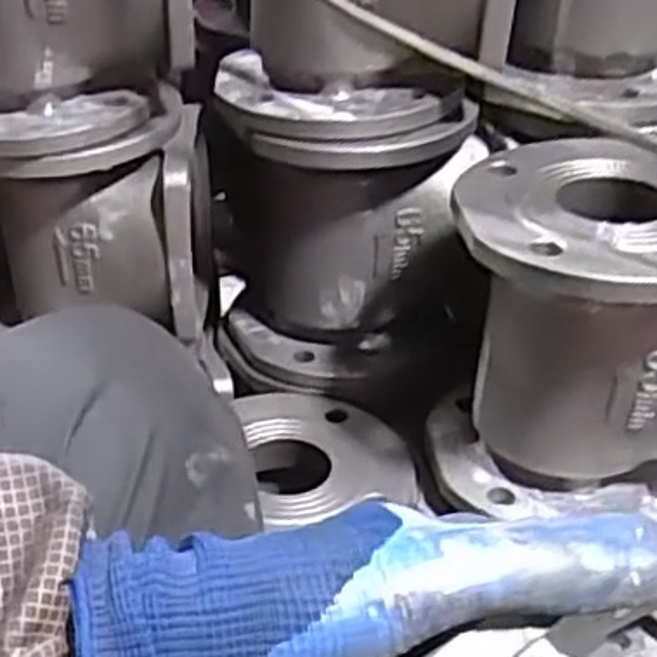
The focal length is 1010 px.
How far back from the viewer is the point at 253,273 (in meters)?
0.966

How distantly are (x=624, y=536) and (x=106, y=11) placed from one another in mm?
515

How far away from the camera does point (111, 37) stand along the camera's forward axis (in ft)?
2.223

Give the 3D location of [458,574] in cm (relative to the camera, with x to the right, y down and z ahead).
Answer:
(3.2, 6.3, 25.9)

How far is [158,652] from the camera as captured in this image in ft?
0.803

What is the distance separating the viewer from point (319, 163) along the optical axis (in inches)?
27.47

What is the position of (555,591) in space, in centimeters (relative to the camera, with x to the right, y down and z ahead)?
(5.7, 6.7, 26.3)

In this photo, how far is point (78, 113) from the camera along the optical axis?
70.0 cm

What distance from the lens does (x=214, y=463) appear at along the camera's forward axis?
341 millimetres

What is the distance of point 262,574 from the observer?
0.832ft

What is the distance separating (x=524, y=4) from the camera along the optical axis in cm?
72.1

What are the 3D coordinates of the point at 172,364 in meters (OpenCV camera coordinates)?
(-0.052, 0.012, 0.337)

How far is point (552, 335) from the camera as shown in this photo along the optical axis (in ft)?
2.099

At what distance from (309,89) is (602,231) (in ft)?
0.755

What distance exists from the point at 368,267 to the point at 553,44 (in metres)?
0.188
